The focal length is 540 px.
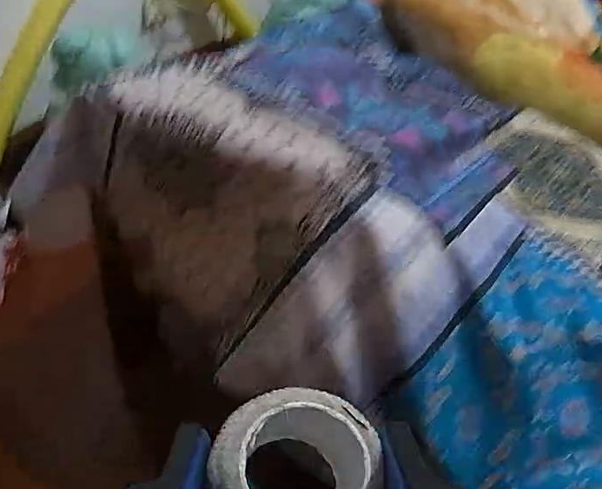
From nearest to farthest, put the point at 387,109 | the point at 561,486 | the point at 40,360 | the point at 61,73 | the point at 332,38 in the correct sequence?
the point at 561,486, the point at 387,109, the point at 332,38, the point at 40,360, the point at 61,73

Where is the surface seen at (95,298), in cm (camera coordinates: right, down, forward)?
(-35.2, 8.6, 86.1)

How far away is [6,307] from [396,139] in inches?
28.40

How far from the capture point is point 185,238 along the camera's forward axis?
443 millimetres

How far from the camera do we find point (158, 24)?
1199 mm

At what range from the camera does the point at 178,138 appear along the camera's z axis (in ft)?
1.332

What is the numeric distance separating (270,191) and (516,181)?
0.848 feet

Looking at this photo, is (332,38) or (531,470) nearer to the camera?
(531,470)

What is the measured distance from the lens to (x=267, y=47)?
516mm

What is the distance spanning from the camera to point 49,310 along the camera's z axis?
82.7 centimetres

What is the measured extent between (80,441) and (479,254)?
23.82 inches

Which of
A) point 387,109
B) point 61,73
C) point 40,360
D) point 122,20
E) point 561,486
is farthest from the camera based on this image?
point 122,20

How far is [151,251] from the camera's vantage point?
1.544ft

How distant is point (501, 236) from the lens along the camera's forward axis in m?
0.421

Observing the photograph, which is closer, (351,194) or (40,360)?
(351,194)

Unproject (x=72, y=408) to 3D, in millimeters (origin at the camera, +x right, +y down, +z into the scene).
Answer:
(-343, 238, 717)

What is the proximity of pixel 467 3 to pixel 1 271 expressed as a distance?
0.847 meters

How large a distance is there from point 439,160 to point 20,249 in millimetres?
745

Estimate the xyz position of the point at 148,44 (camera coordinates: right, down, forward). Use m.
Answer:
(-0.370, -0.499, 1.211)

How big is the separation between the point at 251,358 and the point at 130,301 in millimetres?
308

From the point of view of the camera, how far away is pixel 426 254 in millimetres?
376

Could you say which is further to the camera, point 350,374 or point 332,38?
point 332,38

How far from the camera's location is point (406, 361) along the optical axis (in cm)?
36.4
